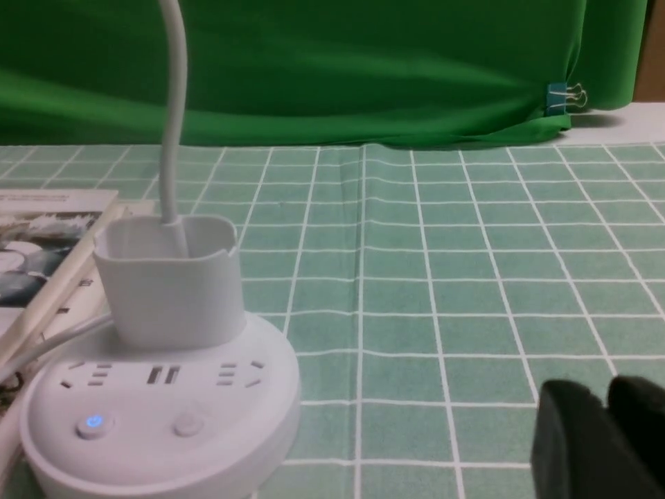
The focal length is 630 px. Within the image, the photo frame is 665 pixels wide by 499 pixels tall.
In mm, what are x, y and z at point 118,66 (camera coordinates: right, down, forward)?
(-223, -191, 676)

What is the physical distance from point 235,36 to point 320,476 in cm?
47.7

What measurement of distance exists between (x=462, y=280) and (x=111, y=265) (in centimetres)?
23.8

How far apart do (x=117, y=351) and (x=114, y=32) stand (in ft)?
1.422

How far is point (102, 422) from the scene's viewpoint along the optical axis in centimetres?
29.5

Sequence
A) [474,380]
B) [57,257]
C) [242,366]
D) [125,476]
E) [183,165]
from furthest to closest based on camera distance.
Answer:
1. [183,165]
2. [57,257]
3. [474,380]
4. [242,366]
5. [125,476]

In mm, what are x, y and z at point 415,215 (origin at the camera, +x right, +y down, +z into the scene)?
(70, -29, 526)

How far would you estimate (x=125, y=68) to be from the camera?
677 mm

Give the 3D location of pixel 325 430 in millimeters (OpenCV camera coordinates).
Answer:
(-3, 95, 328)

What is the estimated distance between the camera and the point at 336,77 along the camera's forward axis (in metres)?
0.650

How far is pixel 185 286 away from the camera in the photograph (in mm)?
319

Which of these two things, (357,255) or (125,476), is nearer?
(125,476)

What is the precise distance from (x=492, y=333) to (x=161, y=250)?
205mm

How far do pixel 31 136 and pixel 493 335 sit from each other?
545 mm

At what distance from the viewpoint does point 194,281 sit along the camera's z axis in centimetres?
31.7

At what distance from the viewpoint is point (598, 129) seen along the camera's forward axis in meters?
0.676

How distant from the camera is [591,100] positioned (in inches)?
26.18

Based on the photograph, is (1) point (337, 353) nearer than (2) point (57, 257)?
Yes

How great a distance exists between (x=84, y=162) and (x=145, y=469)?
44.3cm

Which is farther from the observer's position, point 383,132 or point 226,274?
point 383,132

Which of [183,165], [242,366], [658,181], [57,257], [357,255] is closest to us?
[242,366]

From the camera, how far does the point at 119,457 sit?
0.280 meters

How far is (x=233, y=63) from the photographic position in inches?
25.79
